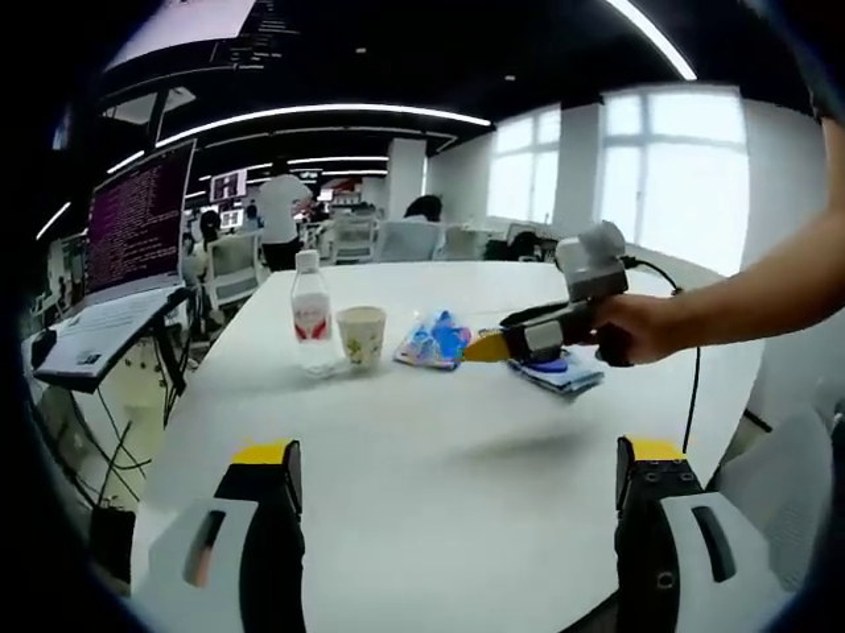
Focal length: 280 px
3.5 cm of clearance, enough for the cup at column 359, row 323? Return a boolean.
false
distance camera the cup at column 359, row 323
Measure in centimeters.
roughly 35.9 cm
